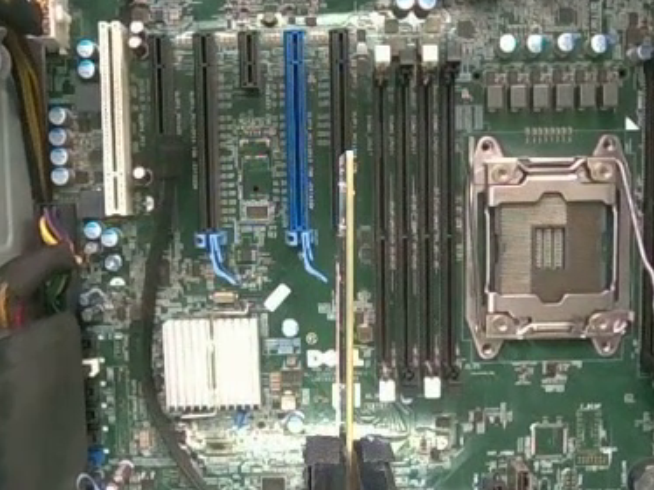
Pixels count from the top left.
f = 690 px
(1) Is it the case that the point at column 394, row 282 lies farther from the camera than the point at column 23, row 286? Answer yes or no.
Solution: yes
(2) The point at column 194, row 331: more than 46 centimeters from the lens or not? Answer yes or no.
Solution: no
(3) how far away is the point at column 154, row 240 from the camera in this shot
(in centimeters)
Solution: 31.5 centimeters
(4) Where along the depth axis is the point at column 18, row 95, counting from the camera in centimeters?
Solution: 29.9 centimeters
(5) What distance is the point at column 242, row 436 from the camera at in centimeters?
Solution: 32.8 centimeters
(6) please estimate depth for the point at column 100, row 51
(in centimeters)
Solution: 30.1 centimeters
